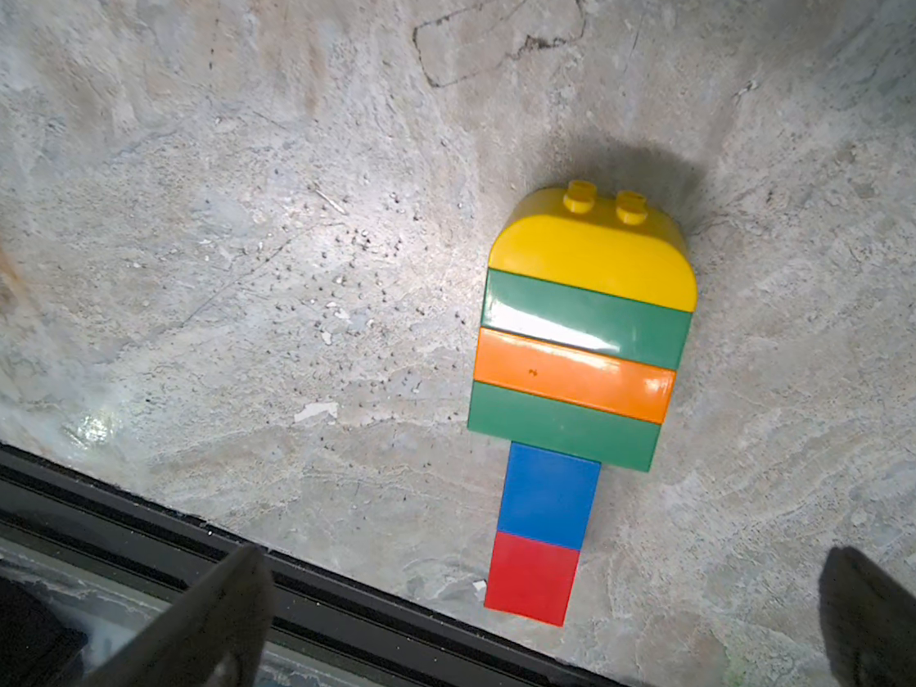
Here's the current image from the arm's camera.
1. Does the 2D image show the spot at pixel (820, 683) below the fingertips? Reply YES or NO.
YES.
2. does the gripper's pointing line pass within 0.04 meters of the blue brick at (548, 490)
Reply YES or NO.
NO
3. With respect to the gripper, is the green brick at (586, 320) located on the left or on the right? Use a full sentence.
To line up with the green brick at (586, 320), the gripper must shift right.
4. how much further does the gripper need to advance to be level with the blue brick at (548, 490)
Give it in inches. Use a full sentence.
Projected onto the approach axis, the distance from the fingertips to the blue brick at (548, 490) comes to 3 inches.
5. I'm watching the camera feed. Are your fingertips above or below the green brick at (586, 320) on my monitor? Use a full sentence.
The fingertips appear below the green brick at (586, 320) in the photo.
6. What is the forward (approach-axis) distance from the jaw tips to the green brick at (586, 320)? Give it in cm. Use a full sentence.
Along the gripper's pointing direction, the green brick at (586, 320) lies ahead of the fingertips by 8 centimeters.
